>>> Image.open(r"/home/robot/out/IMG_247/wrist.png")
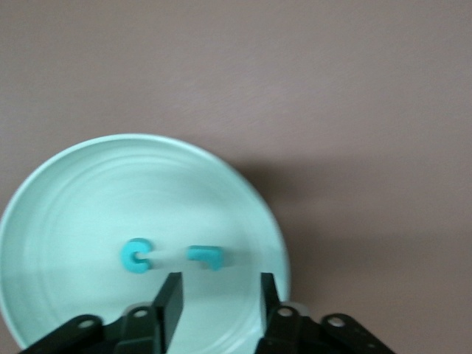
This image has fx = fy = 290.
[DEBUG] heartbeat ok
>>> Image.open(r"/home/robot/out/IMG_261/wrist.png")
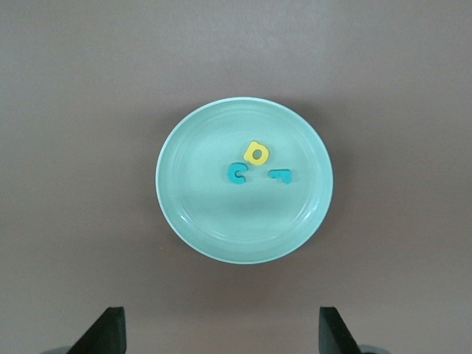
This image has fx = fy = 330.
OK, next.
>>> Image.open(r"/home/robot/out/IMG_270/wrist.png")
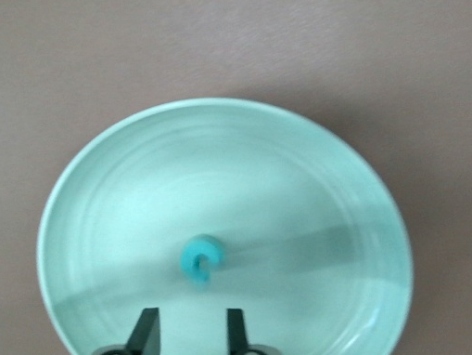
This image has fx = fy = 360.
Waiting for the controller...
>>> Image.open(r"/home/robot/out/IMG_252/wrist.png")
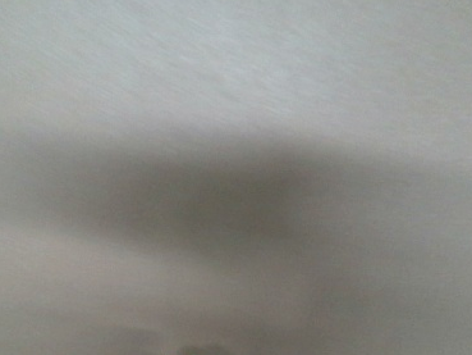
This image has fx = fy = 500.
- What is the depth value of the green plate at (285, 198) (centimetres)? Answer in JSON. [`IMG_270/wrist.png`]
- {"value_cm": 19.0}
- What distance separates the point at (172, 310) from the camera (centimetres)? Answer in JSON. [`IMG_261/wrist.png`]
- {"value_cm": 45.4}
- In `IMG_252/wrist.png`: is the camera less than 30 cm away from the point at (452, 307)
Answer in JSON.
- {"value": true}
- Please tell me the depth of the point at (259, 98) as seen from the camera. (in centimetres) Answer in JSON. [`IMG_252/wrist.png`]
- {"value_cm": 16.0}
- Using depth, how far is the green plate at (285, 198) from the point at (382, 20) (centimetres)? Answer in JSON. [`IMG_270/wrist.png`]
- {"value_cm": 9.6}
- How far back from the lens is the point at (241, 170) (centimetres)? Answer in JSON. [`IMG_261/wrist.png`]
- {"value_cm": 37.6}
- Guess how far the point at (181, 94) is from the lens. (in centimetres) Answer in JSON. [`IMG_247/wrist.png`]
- {"value_cm": 19.6}
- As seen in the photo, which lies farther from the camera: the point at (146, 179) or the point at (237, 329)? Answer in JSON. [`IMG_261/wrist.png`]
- {"value": "point at (237, 329)"}
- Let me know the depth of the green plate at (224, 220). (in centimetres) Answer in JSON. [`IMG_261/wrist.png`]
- {"value_cm": 40.0}
